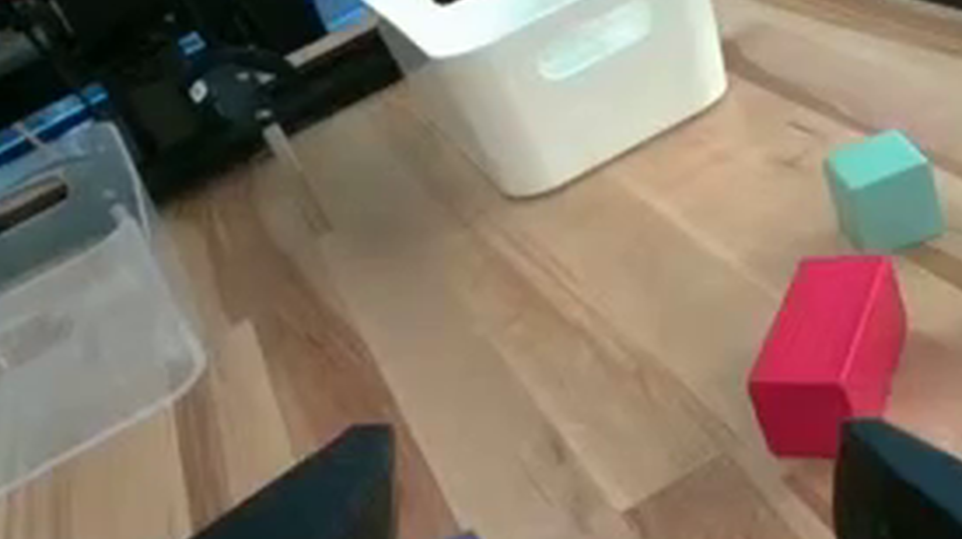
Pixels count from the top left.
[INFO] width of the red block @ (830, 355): 4.0 cm
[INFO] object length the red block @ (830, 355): 6.5 cm
